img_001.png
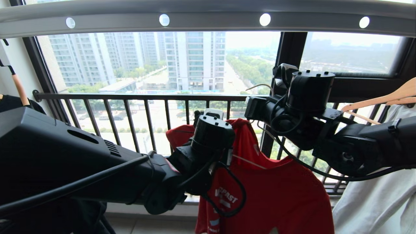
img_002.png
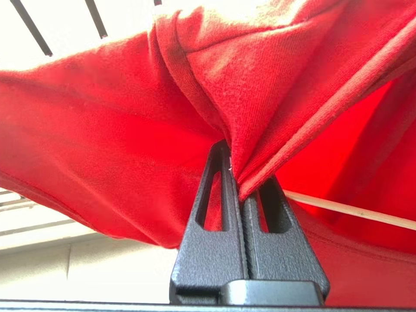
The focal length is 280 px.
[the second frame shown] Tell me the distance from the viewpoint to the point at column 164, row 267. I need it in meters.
1.24
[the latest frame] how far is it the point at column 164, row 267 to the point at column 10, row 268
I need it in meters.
0.73
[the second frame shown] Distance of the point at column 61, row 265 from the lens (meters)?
1.28
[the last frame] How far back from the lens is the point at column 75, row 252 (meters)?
1.30
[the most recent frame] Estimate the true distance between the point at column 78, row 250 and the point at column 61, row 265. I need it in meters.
0.09
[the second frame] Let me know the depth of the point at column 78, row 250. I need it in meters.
1.31
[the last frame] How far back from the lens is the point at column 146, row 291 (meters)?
1.19
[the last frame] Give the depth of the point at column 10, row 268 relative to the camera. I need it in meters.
1.29
